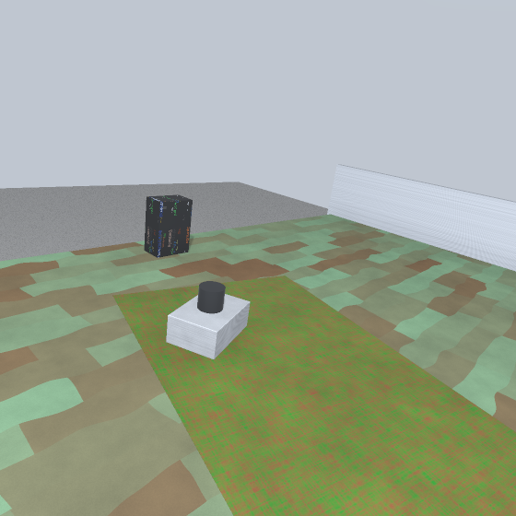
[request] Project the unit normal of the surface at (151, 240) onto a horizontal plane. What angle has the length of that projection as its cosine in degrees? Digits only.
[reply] 0
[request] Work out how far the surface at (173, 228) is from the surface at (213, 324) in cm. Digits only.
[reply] 28.1
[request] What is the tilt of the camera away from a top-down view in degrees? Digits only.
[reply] 70
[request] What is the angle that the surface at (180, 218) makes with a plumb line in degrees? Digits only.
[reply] 0
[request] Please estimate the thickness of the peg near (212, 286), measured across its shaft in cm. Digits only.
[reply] 2.8
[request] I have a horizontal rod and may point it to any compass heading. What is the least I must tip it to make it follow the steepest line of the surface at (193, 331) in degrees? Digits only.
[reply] 90
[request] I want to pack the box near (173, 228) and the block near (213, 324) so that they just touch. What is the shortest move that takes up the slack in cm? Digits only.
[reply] 18.7
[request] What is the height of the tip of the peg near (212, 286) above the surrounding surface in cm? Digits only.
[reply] 2.5
